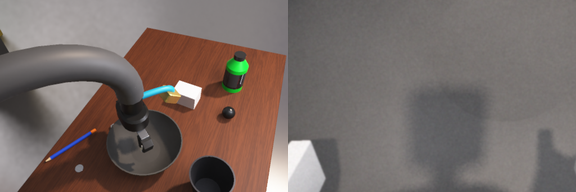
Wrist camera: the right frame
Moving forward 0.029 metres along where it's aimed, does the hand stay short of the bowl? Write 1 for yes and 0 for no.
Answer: 1
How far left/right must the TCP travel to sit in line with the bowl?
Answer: right by 0.010 metres
